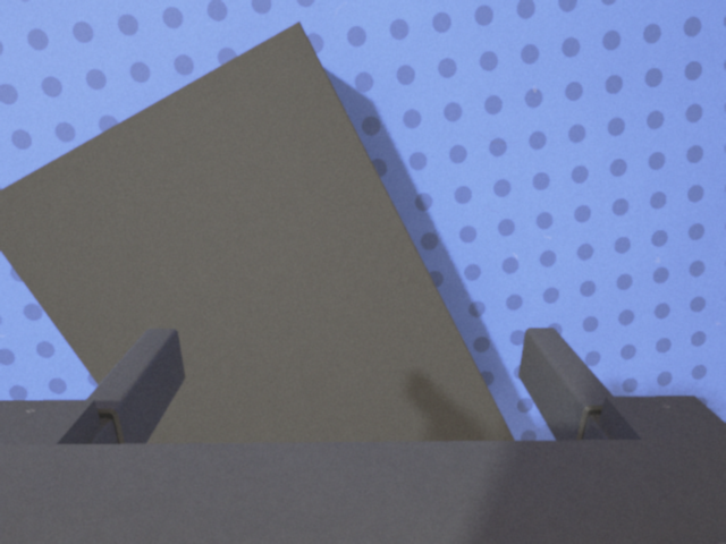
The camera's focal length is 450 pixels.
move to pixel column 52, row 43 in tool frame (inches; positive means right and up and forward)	[-6, 3, 7]
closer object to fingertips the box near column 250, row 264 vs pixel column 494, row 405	box
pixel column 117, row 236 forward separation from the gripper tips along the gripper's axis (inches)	4
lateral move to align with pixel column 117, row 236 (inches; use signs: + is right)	-4
